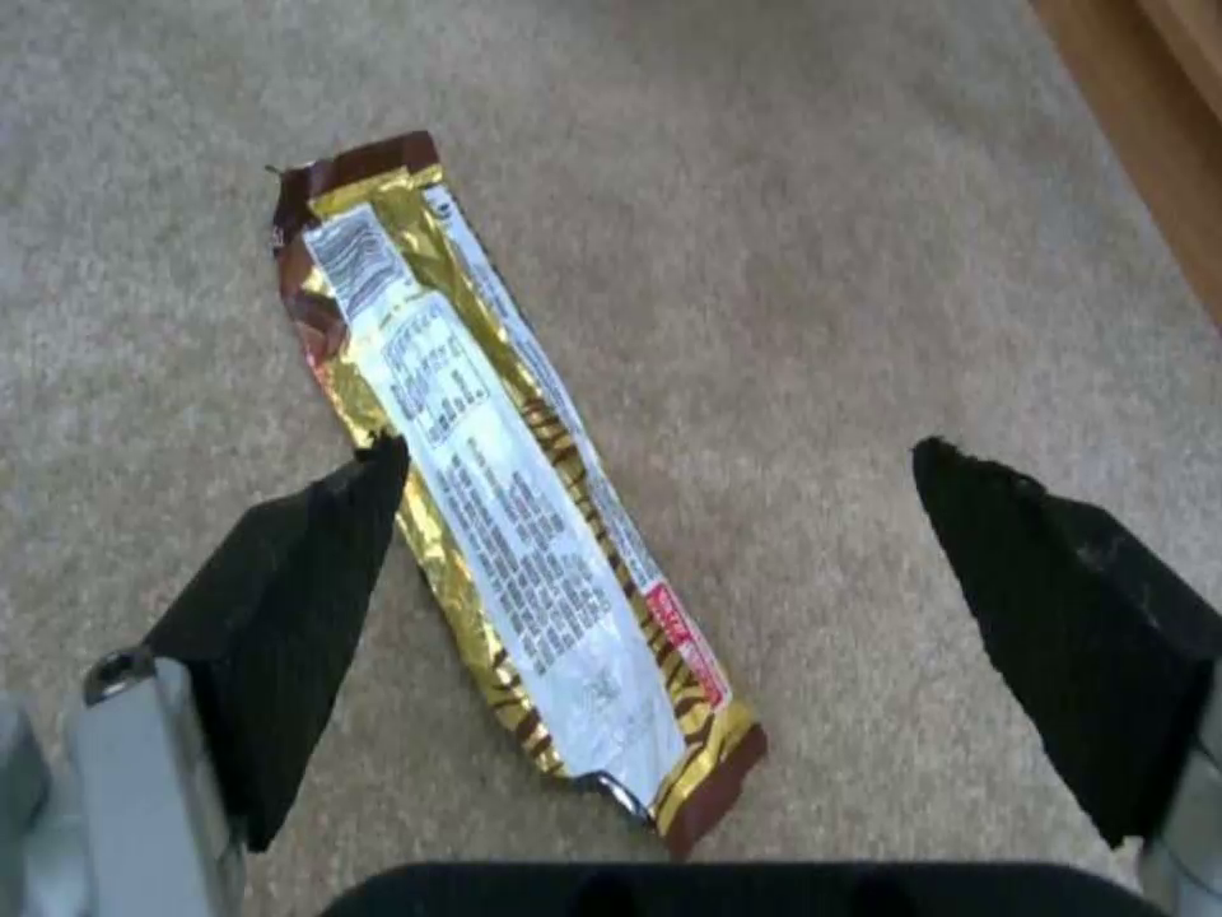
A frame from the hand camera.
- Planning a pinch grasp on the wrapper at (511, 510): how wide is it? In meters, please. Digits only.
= 0.065
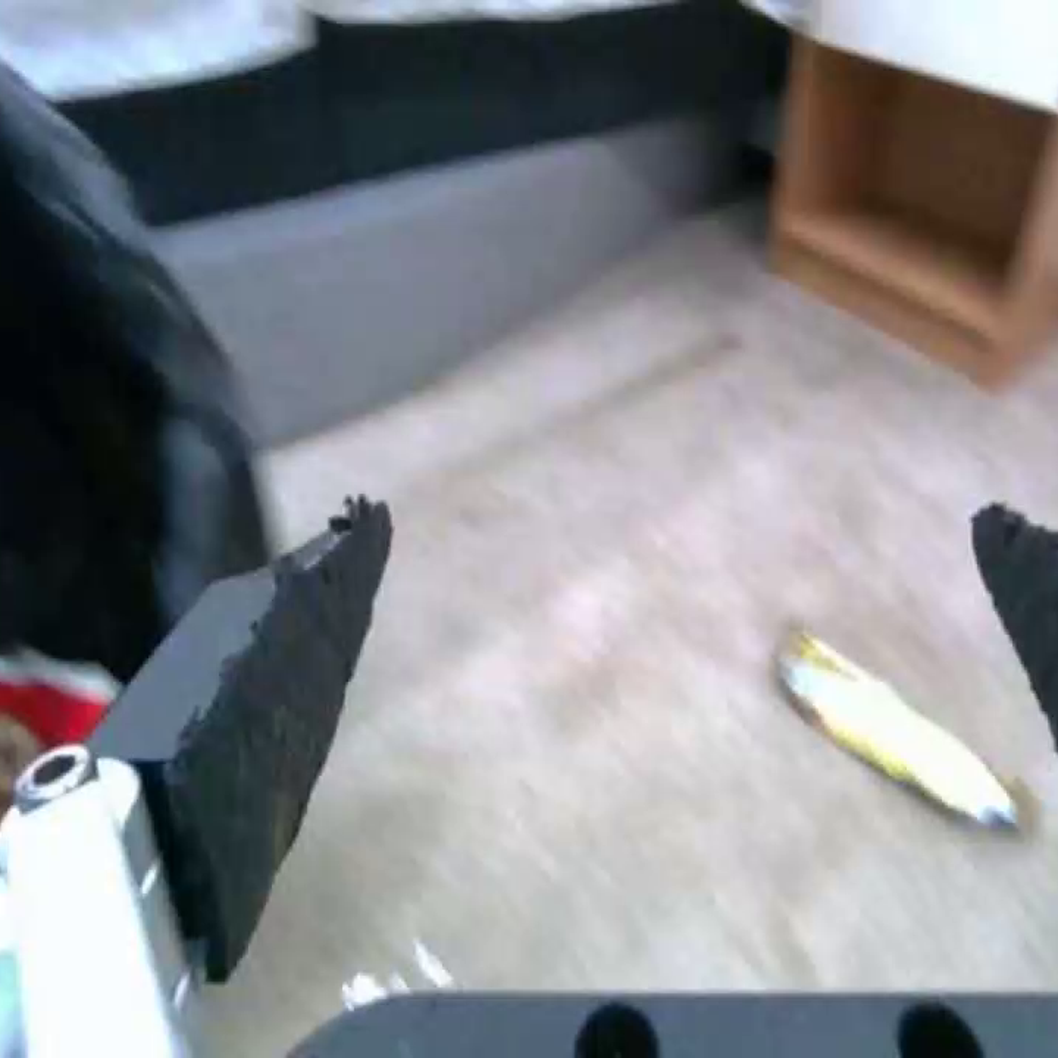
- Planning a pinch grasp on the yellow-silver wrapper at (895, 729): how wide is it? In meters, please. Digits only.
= 0.054
